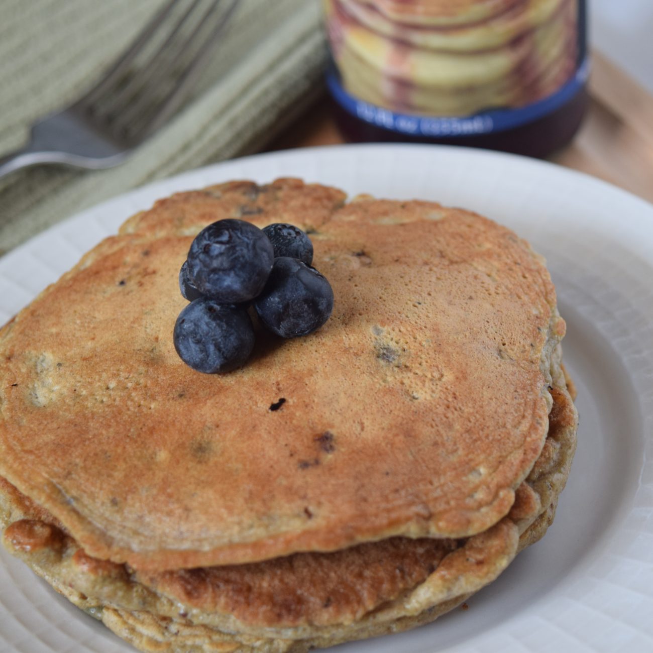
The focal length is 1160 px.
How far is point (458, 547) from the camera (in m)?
0.21
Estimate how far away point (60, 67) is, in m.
0.38
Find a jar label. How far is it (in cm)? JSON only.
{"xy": [456, 123], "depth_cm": 31.7}
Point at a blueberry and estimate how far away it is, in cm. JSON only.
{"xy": [230, 261], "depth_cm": 20.5}
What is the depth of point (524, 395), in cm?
21.7
